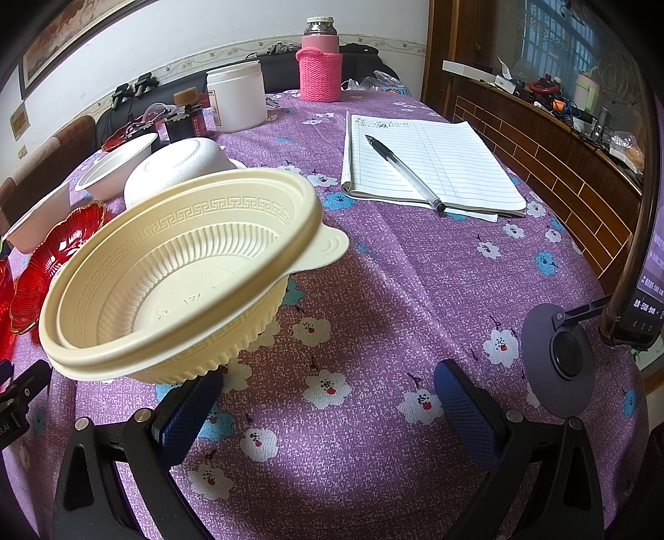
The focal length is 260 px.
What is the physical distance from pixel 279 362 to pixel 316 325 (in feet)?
0.087

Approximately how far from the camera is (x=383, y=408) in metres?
0.103

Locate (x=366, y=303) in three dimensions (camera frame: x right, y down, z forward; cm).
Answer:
(2.1, 0.9, 13.6)

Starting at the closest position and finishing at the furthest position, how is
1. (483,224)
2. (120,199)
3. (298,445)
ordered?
(298,445)
(483,224)
(120,199)

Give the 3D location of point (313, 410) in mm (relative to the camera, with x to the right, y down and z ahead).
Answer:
(-6, 54, 103)

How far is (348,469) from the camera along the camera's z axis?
3.42 inches

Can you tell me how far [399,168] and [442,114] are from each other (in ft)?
4.224

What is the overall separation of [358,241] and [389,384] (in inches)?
3.68

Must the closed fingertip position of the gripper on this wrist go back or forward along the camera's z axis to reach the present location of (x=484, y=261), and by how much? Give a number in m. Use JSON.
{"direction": "forward", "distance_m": 0.027}

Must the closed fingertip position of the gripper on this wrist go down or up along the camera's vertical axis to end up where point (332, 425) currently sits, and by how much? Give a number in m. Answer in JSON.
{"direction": "down", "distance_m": 0.023}

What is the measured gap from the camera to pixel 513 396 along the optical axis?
10.0cm

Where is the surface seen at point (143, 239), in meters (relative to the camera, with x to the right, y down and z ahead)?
(-0.110, -0.029, 0.121)

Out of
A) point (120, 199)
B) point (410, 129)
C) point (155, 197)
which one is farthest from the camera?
point (410, 129)

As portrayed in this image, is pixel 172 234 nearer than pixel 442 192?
Yes

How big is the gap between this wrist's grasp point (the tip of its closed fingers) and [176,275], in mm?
103

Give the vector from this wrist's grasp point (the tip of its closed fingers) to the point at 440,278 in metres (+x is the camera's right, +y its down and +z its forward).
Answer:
(0.069, -0.042, 0.017)

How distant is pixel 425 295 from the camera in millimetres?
139

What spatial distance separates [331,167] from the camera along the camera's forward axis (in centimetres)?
22.3

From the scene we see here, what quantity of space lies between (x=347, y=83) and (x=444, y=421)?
4.727 feet

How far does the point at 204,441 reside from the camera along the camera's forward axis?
9.1cm

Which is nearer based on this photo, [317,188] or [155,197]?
[155,197]

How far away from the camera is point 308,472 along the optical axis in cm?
8.6

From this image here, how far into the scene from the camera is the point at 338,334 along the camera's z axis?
0.125 m

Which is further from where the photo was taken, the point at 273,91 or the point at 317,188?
the point at 273,91

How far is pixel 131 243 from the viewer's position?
0.116 m

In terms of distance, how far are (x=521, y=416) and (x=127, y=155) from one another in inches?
17.99

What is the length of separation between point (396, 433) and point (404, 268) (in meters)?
0.095
